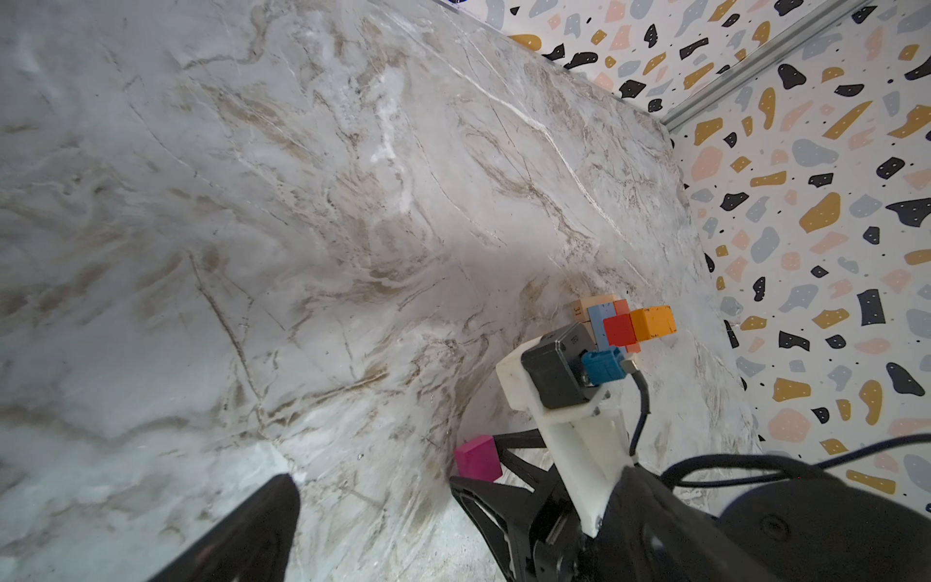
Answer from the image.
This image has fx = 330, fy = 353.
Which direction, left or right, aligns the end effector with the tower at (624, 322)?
Right.
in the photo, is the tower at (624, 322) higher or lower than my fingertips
Higher.
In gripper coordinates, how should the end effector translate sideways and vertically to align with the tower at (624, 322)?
Right 17.0cm / down 7.9cm.
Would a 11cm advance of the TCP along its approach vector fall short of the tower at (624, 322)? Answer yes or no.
Yes.
